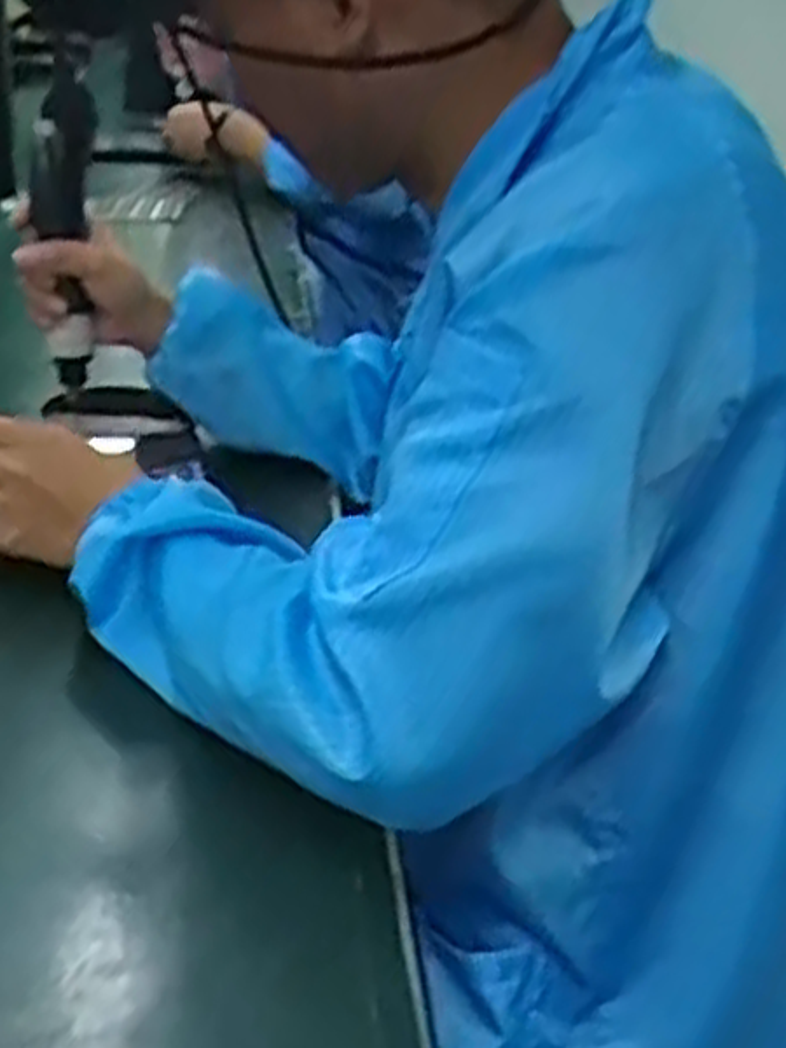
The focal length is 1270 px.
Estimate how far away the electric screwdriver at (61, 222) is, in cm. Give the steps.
Edge pixels: (63, 39), (61, 380)
Real size parallel to the image plane ~ 23.9 cm
Apparent size = sqrt((63 - 61)**2 + (380 - 39)**2) = 341 px
Depth = focal length * real size / apparent size = 1270 * 23.9 / 341 = 89.0 cm
